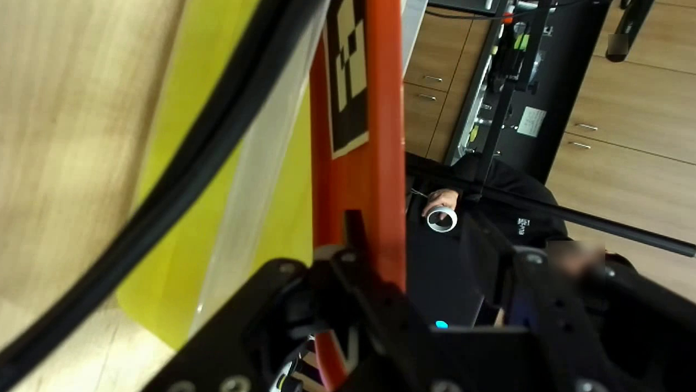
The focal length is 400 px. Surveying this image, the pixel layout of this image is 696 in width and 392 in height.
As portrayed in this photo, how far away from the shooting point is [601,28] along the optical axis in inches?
97.94

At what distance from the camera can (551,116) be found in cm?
264.3

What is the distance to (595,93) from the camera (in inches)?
96.34

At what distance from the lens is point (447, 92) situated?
7.829 feet

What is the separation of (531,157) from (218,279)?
9.430 ft

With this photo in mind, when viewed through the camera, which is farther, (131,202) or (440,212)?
(440,212)

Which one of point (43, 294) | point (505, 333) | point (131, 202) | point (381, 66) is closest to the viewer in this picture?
point (505, 333)

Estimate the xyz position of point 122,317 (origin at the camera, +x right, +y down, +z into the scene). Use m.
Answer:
(-0.108, 0.058, 0.194)

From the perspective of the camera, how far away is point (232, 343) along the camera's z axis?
0.287ft

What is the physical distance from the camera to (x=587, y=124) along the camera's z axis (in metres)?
2.473

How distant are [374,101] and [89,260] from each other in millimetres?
135

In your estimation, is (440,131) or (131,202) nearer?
(131,202)

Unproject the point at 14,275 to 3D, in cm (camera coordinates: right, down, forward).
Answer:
(-11.8, 2.8, 14.3)

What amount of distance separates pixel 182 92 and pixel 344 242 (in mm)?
84

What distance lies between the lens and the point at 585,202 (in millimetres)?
2492

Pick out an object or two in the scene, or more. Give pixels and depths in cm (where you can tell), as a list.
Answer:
- black cable [149, 218]
- red lid [387, 180]: 13.3 cm

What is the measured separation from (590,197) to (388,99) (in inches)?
108.98

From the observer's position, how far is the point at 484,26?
2.285m
